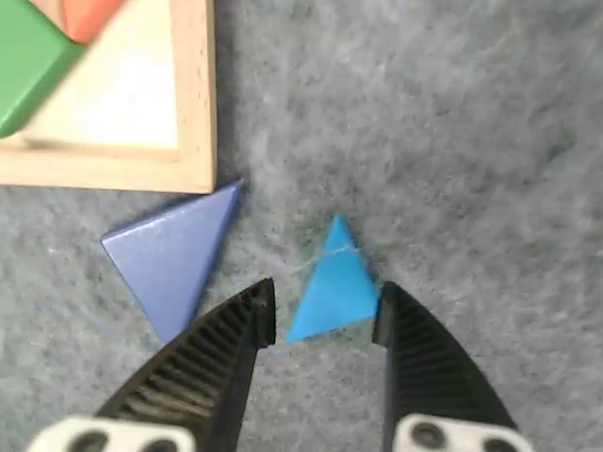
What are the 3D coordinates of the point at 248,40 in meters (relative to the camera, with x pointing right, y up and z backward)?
(-0.013, 0.048, -0.115)

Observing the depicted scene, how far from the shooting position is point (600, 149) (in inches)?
4.79

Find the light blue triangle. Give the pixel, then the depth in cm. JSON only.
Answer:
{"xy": [331, 282], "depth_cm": 13.6}

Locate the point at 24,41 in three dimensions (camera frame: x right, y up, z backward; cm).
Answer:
(-6.7, 4.5, -10.6)

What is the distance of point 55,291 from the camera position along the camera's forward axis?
145 millimetres

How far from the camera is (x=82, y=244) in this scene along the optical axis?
0.138 metres

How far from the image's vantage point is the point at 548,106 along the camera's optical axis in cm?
11.8

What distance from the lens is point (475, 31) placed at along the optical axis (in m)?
0.112

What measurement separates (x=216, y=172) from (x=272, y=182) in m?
0.017

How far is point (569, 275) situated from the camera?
13.6 cm

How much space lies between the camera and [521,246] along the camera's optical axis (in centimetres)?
13.3

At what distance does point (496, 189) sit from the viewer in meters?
0.127

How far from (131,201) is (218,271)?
35mm

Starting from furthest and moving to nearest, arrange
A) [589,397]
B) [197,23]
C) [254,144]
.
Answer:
[589,397] > [254,144] > [197,23]

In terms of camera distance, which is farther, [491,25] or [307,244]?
[307,244]

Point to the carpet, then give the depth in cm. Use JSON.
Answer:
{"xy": [471, 140], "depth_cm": 12.2}

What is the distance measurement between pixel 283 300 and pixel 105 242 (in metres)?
0.059

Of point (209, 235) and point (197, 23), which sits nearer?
point (197, 23)

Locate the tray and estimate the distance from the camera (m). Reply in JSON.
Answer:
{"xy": [192, 93], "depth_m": 0.112}

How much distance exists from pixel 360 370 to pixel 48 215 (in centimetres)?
11.6
